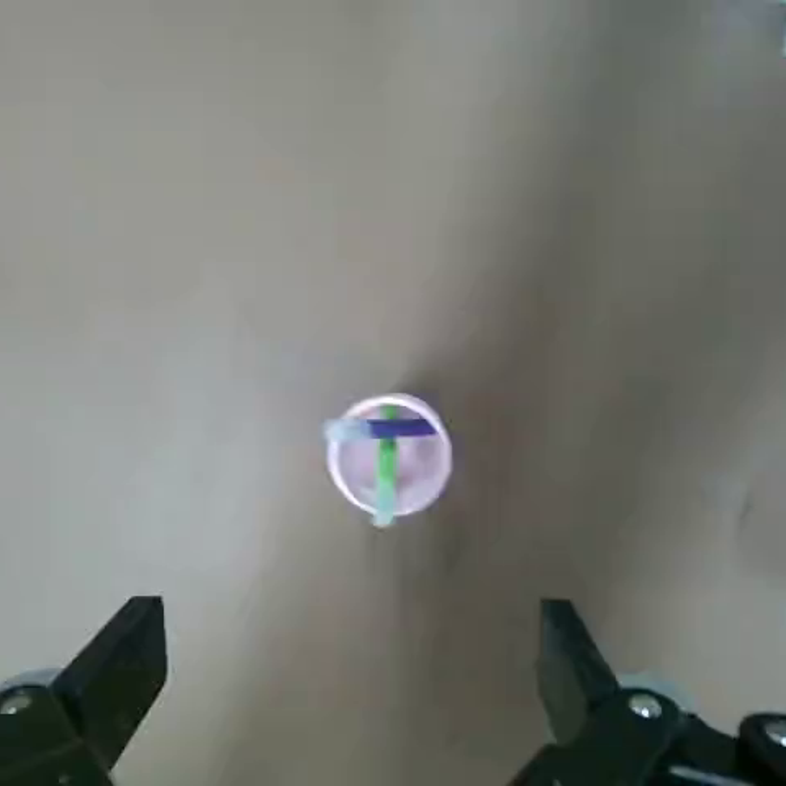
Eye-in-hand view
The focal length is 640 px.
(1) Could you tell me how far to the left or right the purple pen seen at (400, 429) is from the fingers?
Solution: right: 1.1 cm
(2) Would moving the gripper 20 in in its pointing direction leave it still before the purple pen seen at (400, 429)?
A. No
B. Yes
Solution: A
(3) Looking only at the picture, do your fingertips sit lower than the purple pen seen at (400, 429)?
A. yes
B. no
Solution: A
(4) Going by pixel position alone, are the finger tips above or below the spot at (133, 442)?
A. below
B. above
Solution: A
